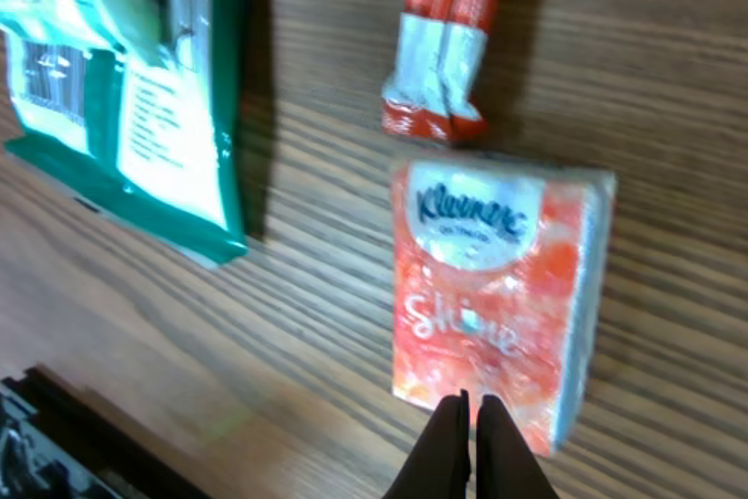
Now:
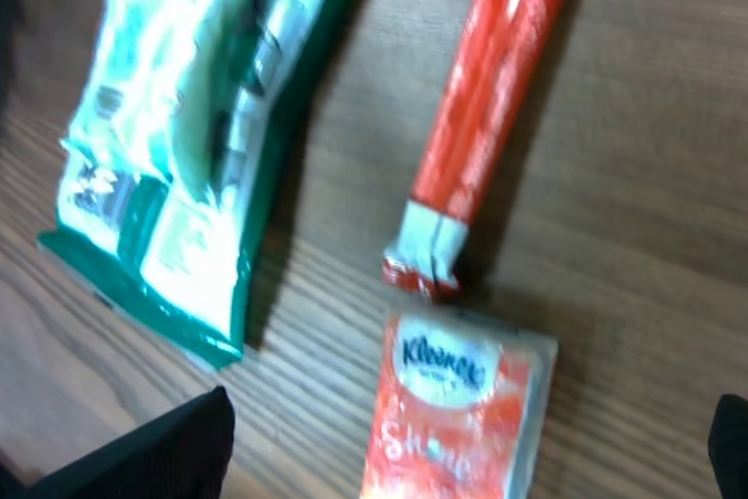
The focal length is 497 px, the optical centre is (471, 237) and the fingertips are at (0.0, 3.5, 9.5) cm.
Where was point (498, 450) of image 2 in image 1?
[550, 314]
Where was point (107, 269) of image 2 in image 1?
[85, 171]
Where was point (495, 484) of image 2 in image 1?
[550, 354]
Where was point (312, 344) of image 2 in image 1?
[319, 224]
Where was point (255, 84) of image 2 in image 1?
out of view
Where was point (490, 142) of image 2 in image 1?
out of view
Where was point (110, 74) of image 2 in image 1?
out of view
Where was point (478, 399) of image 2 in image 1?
[519, 252]
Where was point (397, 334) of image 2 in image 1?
[408, 188]
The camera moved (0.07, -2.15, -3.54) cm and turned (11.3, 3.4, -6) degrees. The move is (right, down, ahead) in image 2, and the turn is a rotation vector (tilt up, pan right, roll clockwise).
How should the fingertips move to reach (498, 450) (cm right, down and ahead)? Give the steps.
Match in image 1: (550, 314)
Lens distortion: small, but there's too little parallax to triangulate reliably
Depth ~ 14.8 cm
Right of the camera = (x - centre x) * depth / focal length = (498 - 471) * 14.8 / 497 = 0.8 cm
Down from the camera = (y - centre y) * depth / focal length = (450 - 237) * 14.8 / 497 = 6.3 cm
From the fingertips = (right, down, depth) - fingertips = (0.8, 6.3, 14.8) - (0.0, 3.5, 9.5) = (0.8, 2.8, 5.3) cm
If I closed now, would that point be between the fingertips? no
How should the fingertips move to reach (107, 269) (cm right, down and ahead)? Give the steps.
Match in image 1: (85, 171)
Lens distortion: small
Corrected for the turn = (85, 171) rotated by (-11.3, -3.4, 6) degrees = (46, 226)
Parallax in x = 46 - 107 = -61 px
Pixels from centre = 46 - 471 = -425 px
Depth = (focal length * move right - pixels from centre * move ahead) / parallax = (497 * 0.07 - (-425) * (-3.54)) / (-61) = (34.79 - 1504.5) / (-61) = -1469.71 / (-61) = 24.1 cm
Right of the camera ~ -17.9 cm
Down from the camera ~ 1.6 cm
From the fingertips = (right, down, depth) - fingertips = (-17.9, 1.6, 24.1) - (0.0, 3.5, 9.5) = (-17.9, -1.9, 14.6) cm
If I closed now, would that point be between the fingertips? no
